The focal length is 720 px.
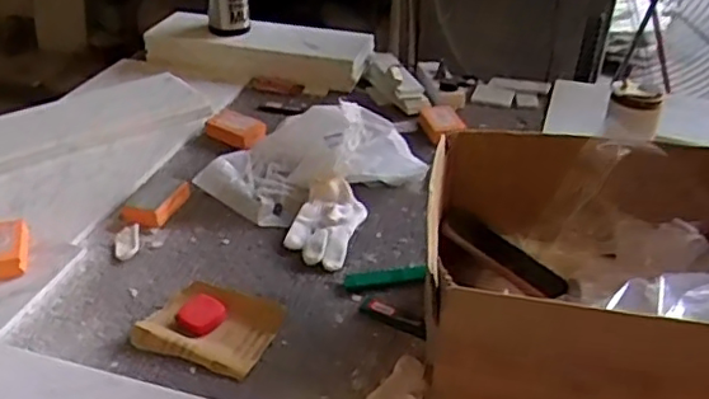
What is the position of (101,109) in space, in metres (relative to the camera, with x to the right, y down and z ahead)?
(-0.446, -0.158, 1.263)

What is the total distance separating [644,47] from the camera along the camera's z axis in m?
2.363

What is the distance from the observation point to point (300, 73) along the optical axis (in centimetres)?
139.6

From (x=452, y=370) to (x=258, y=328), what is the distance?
0.291 m

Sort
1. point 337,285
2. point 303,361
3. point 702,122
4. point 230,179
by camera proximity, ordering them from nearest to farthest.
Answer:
point 303,361 < point 337,285 < point 230,179 < point 702,122

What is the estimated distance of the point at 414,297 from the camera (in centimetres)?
91.5

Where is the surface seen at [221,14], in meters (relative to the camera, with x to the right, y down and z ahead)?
(-0.268, -0.373, 1.451)

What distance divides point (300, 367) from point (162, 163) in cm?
51.8

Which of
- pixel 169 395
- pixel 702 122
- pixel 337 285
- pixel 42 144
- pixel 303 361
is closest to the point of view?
pixel 169 395

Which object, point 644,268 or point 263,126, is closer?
point 644,268

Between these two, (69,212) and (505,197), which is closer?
(505,197)

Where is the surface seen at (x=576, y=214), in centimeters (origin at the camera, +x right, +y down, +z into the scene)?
(26.1, 1.7, 84.7)

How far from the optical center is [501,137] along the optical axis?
82.8 centimetres

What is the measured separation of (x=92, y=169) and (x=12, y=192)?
0.124 meters

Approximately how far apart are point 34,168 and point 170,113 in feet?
0.810

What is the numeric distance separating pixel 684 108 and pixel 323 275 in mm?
774

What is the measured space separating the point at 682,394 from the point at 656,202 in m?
0.260

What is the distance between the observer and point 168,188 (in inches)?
43.49

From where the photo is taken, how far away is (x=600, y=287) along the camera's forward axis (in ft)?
2.636

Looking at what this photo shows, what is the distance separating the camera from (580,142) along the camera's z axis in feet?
2.665

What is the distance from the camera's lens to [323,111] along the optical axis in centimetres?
111.7

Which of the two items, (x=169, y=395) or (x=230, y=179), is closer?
(x=169, y=395)

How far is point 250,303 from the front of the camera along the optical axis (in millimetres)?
888
